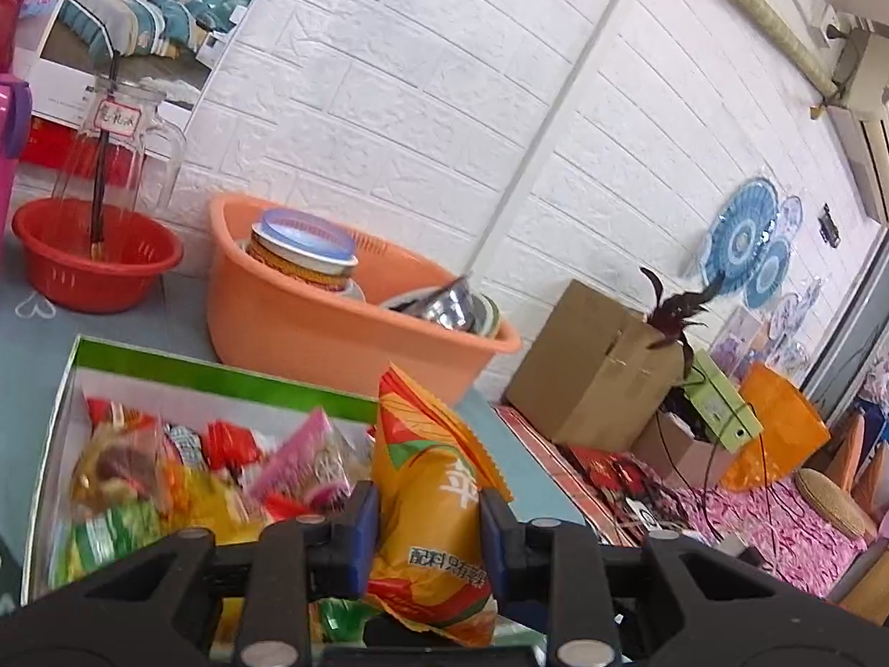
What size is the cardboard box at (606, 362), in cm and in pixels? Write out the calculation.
Physical size ~ 24.2 cm
Opposite edges: (558, 444), (636, 312)
Apparent size = sqrt((636 - 558)**2 + (444 - 312)**2) = 153 px
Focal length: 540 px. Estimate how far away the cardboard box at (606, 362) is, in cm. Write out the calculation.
Distance = focal length * physical size / apparent size = 540 * 24.2 / 153 = 85.4 cm
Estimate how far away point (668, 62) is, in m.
0.69
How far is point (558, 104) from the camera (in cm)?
65.5
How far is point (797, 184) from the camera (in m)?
1.02
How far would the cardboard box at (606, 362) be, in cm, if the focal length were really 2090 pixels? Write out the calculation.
Distance = focal length * physical size / apparent size = 2090 * 24.2 / 153 = 330.6 cm
